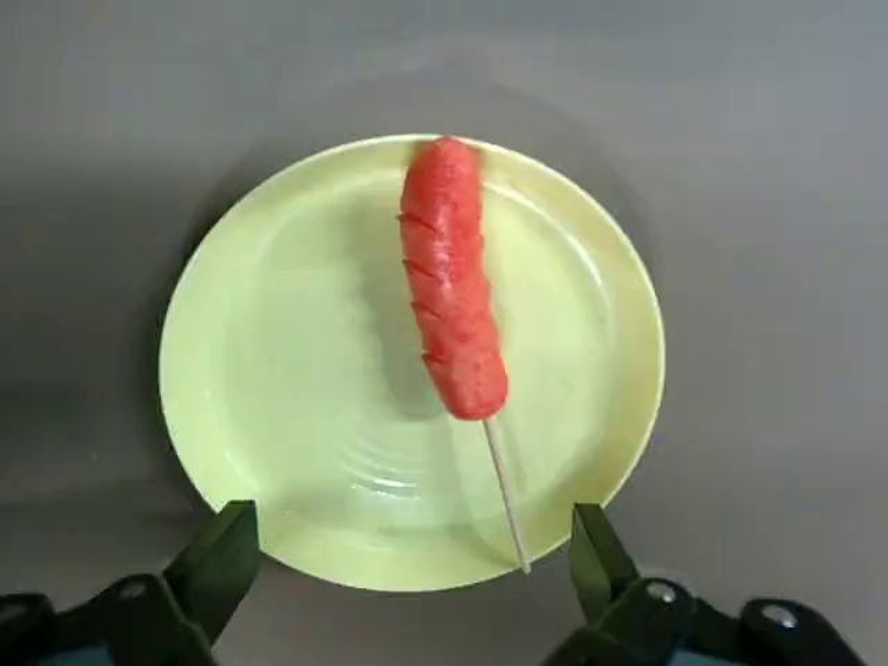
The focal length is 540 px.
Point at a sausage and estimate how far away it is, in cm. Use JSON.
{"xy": [457, 285], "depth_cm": 17.4}
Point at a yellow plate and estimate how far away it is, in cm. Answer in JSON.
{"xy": [312, 459], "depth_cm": 21.9}
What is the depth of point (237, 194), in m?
0.185
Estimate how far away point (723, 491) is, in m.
0.253
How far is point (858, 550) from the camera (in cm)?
27.6
